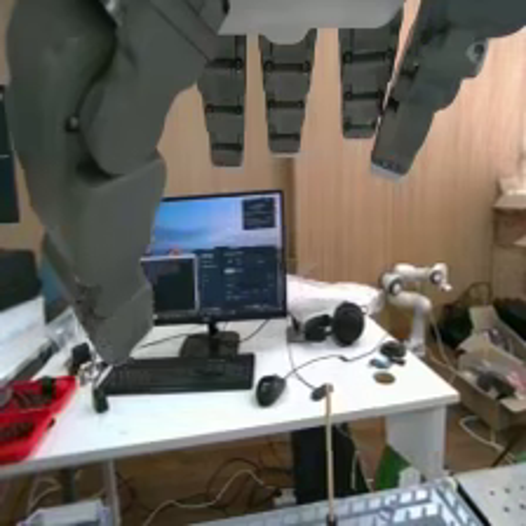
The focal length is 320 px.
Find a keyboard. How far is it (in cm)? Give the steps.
Position in the image: (233, 374)
Opposite edges: (106, 377), (251, 372)
Apparent size = sqrt((251 - 106)^2 + (377 - 372)^2) = 145 px
Physical size ≈ 43.5 cm
Depth = focal length * physical size / apparent size = 320 * 43.5 / 145 = 96.0 cm
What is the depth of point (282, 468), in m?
1.779
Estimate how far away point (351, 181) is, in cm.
266.2
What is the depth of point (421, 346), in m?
2.702
